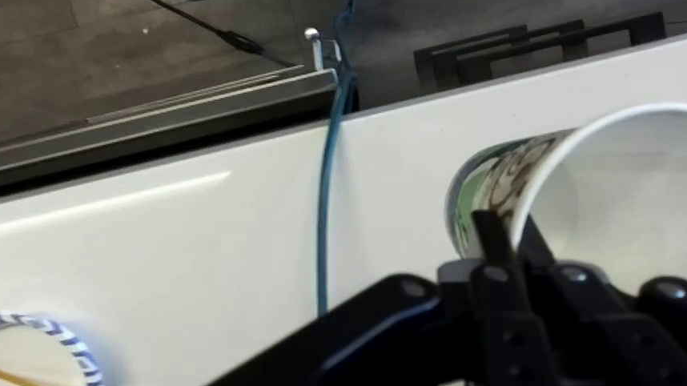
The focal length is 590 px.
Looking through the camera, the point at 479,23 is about 127.3 cm away.
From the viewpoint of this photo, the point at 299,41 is 131.3 cm away.
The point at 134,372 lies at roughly 56.1 cm from the camera.
